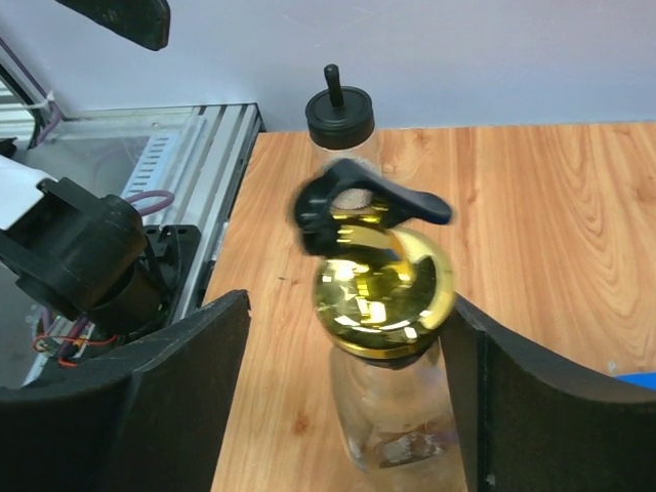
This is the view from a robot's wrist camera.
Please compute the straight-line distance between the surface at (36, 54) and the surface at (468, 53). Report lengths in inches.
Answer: 21.5 in.
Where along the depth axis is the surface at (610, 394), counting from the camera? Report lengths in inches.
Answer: 2.4 in.
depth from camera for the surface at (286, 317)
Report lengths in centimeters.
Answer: 40.5 cm.
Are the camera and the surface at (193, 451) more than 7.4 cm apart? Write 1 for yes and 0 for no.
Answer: 1
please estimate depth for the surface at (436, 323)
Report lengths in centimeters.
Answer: 11.1 cm.
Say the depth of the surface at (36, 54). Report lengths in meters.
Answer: 0.588 m.
